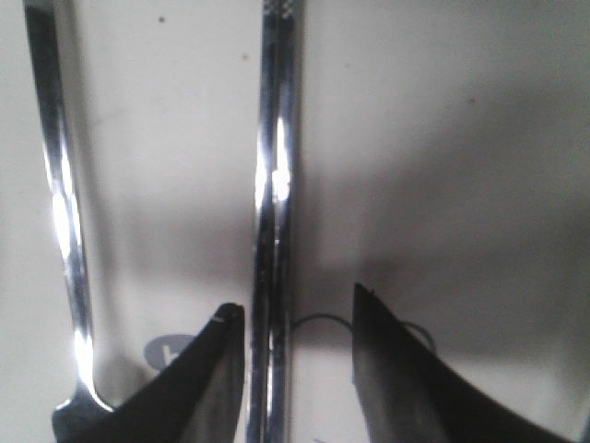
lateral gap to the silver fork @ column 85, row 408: 0.064 m left
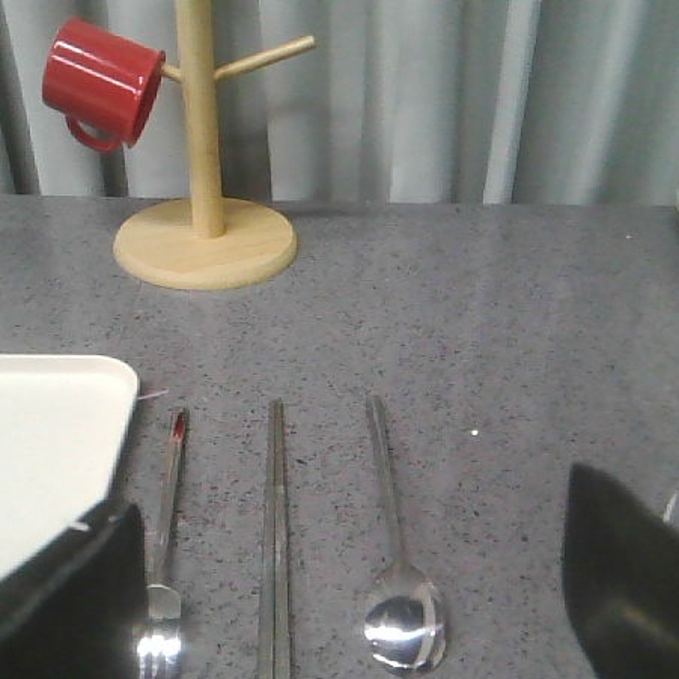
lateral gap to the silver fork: 0.084 m left
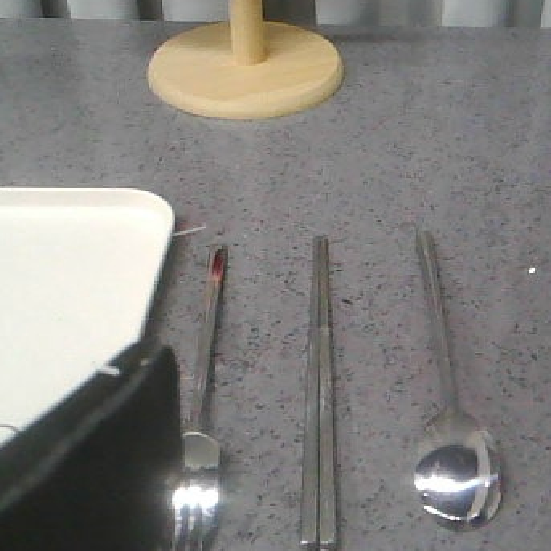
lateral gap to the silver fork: 0.082 m left
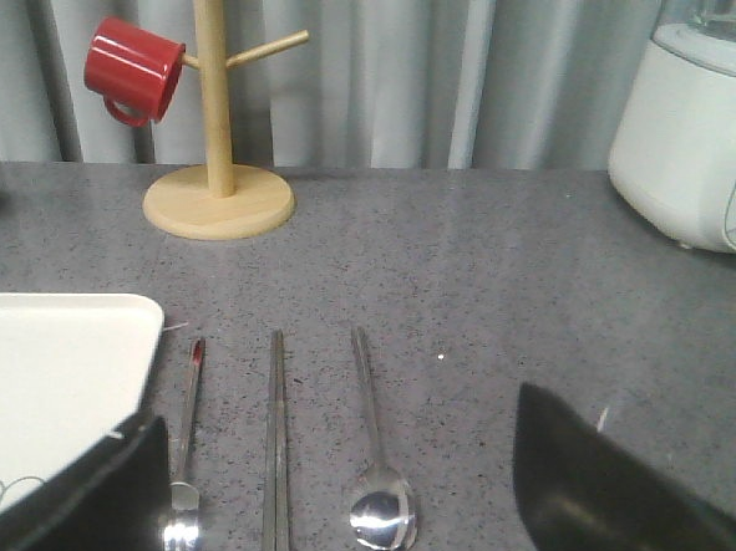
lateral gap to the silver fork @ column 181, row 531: 0.083 m left
